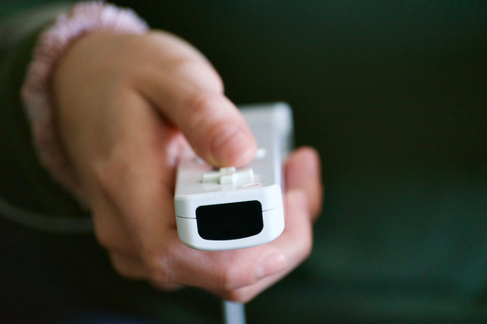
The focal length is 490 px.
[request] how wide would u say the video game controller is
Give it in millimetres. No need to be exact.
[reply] The video game controller: about 41 mm.
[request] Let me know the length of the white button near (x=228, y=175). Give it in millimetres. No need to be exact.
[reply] I'd put the white button near (x=228, y=175) at 21 mm.
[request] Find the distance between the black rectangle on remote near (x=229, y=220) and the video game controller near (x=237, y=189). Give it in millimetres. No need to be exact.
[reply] ~11 mm
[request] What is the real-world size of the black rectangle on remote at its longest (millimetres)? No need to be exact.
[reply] Roughly 23 mm at its longest.
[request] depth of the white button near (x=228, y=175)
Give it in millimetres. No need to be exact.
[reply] About 192 mm.
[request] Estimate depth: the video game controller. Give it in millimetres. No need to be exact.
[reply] Estimated at 174 mm.
